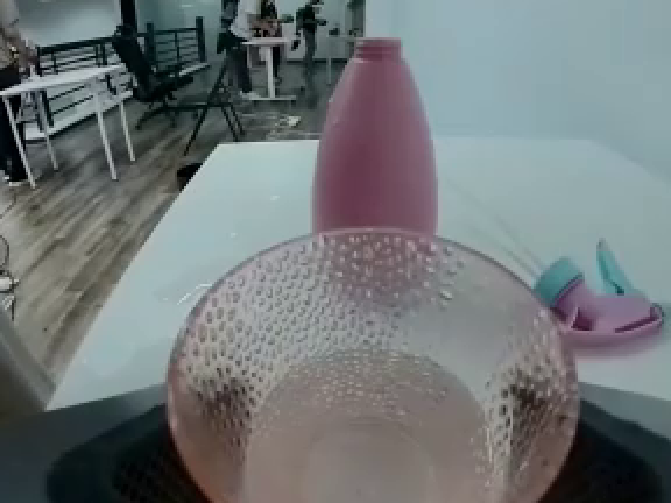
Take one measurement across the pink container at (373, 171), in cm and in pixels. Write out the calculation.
Real size ≈ 6.3 cm
Opposite edges: (322, 136), (429, 136)
Size in pixels = 429 - 322 = 107 px
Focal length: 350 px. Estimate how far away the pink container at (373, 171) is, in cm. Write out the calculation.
Distance = focal length * real size / size in pixels = 350 * 6.3 / 107 = 20.6 cm
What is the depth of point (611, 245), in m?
0.283
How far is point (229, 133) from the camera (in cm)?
304.0
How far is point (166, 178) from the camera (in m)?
2.210
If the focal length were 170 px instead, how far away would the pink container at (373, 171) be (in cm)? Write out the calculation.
Distance = focal length * real size / size in pixels = 170 * 6.3 / 107 = 10.0 cm
